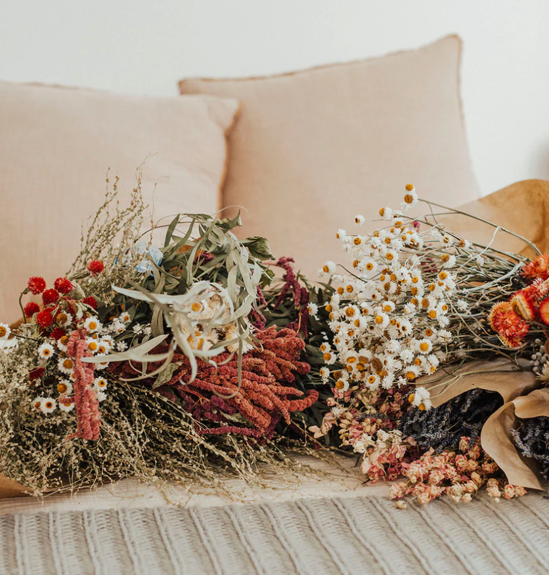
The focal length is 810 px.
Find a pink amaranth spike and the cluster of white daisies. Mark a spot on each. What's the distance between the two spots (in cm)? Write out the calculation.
Pink amaranth spike: at (84, 390), depth ≈ 84.5 cm
Cluster of white daisies: at (392, 304), depth ≈ 94.1 cm
Offset across the image ≈ 34.6 cm
Depth offset = 94.1 − 84.5 = 9.6 cm
Total distance = √(offset across the image² + depth offset²) = √(34.6² + 9.6²) = 35.9 cm
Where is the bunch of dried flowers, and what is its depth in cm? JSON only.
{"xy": [454, 475], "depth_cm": 90.0}
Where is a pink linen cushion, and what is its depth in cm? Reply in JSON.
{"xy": [345, 146], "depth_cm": 140.6}
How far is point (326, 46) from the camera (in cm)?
176.7
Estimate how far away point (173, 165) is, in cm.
135.3
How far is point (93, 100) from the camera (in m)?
1.338
